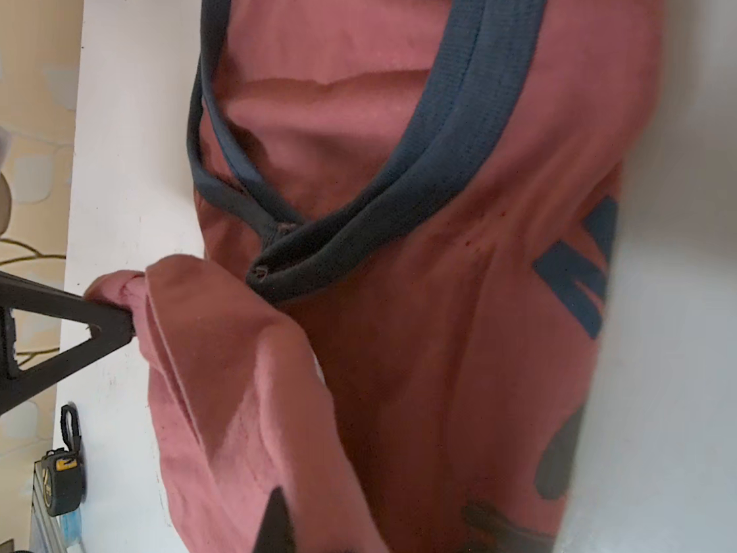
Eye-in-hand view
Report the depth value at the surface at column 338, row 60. Approximately 19.4 cm
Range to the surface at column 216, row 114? Approximately 23.5 cm
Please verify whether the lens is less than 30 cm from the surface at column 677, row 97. Yes
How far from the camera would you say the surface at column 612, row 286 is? Approximately 13.8 cm
